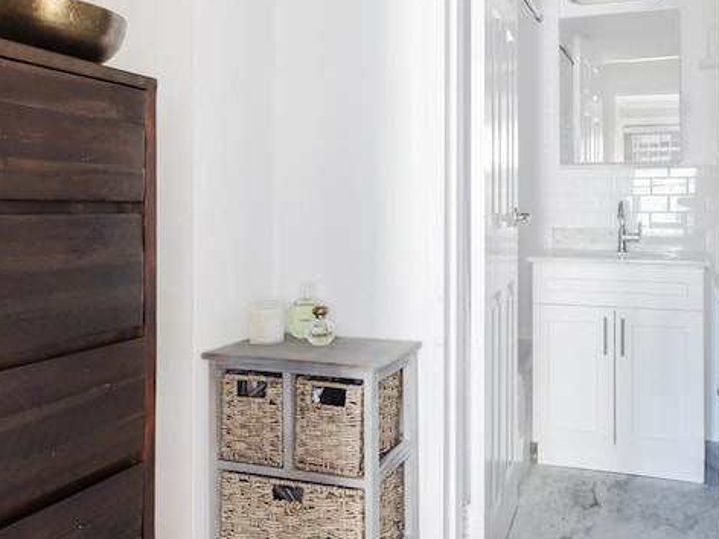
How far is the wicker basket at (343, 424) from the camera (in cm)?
157.7
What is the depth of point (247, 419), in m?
1.650
